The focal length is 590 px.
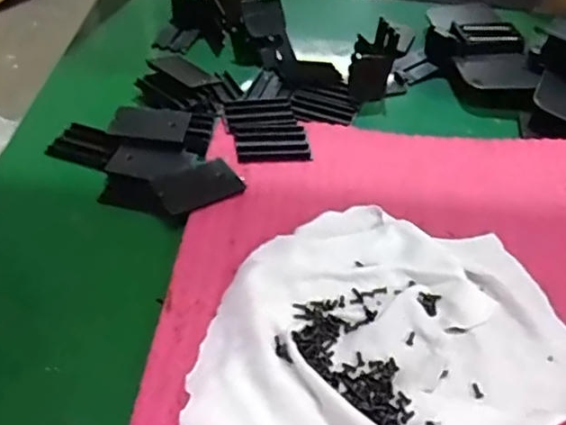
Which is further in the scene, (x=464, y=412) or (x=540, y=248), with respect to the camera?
(x=540, y=248)

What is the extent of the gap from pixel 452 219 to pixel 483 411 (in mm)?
137

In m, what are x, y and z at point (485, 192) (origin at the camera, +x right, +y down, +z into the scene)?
(0.141, -0.014, 0.412)

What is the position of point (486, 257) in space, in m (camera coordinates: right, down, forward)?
(0.126, 0.028, 0.366)

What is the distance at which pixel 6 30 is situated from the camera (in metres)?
1.972

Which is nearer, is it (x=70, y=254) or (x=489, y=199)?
(x=70, y=254)

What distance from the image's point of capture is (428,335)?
323mm

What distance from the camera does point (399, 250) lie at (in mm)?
357

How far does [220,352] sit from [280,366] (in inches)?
1.25

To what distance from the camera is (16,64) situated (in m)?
1.802

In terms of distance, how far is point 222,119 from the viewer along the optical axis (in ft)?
1.479

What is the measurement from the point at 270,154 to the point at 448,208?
0.429 feet

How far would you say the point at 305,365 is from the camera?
29.8 cm

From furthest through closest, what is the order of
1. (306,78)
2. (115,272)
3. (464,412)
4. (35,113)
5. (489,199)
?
(306,78), (35,113), (489,199), (115,272), (464,412)

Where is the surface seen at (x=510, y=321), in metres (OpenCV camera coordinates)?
(0.129, 0.062, 0.335)

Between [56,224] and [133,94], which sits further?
[133,94]

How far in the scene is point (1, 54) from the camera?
73.61 inches

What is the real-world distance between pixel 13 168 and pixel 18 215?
49 mm

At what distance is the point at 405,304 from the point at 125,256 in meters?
0.167

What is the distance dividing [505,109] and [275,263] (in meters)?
0.278

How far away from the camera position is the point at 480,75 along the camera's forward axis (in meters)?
0.509

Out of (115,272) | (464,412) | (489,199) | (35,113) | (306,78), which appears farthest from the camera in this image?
(306,78)

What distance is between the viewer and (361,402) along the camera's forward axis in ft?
0.955
